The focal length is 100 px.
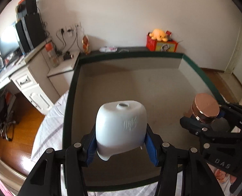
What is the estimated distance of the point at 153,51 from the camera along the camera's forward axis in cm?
21.1

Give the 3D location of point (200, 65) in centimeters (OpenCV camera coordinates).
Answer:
(157.4, -65.6, 142.0)

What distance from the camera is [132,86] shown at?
0.689 feet

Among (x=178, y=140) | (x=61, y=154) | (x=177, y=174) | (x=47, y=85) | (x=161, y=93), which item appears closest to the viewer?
(x=177, y=174)

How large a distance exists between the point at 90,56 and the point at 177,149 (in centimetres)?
21.9

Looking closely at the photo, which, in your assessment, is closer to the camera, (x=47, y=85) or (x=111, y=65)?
(x=111, y=65)

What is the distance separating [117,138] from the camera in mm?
81

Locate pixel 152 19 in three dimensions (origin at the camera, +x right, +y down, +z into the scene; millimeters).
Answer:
(355, -883, 814)

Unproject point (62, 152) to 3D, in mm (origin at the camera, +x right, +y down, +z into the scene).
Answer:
(-50, 47, 65)

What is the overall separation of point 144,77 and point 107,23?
94.8 cm

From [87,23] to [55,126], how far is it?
3.424 feet

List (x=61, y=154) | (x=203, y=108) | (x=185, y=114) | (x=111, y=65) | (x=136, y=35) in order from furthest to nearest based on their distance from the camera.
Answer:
(x=136, y=35)
(x=111, y=65)
(x=185, y=114)
(x=203, y=108)
(x=61, y=154)

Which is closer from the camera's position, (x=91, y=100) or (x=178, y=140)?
(x=178, y=140)

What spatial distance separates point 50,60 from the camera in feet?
2.391

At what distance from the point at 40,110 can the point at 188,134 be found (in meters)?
1.284

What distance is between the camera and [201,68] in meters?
1.475

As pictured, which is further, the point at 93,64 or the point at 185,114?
the point at 93,64

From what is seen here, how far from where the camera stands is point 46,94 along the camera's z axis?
0.729m

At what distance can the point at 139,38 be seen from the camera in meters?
1.000

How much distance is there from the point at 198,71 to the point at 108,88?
221 millimetres

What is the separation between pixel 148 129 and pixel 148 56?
18.6 cm

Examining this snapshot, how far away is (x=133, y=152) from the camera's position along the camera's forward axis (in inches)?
5.01

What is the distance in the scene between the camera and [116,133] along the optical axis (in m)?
0.080
